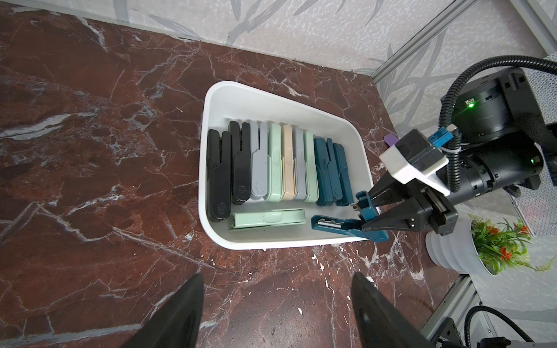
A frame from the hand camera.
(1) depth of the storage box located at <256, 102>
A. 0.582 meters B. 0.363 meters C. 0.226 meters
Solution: B
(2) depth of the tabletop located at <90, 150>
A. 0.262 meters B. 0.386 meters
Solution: A
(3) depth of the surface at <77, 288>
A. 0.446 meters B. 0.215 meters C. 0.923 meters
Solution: B
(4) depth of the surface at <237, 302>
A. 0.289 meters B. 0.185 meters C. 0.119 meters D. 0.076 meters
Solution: A
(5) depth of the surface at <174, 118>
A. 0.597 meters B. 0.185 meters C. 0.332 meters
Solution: C
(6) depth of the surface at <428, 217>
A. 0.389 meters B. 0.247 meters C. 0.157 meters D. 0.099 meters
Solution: B
